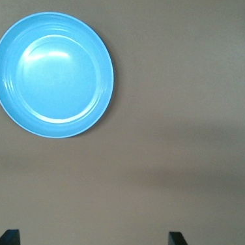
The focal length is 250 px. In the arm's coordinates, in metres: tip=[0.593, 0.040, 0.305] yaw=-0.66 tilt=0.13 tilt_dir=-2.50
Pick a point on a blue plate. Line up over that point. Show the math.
Blue plate: pixel (53, 74)
Going straight down, the gripper lands at: (111, 138)
Error right in the image ~ -0.097 m
Error up in the image ~ 0.113 m
Image right, in the arm's axes = (cos(yaw), sin(yaw)) = (cos(-0.66), sin(-0.66)) = (0.790, -0.613)
Image up, in the arm's axes = (-sin(yaw), cos(yaw)) = (0.613, 0.790)
Move = error right * image right + error up * image up = -0.097 * (0.790, -0.613) + 0.113 * (0.613, 0.790) = (-0.007, 0.149) m
Goal = tip + move = (0.593, 0.040) + (-0.007, 0.149) = (0.586, 0.189) m
Distance to move = sqrt((-0.007)**2 + 0.149**2) = 0.149 m
Lined up before moving (within 0.02 m)? 0.149 >= 0.02, so no
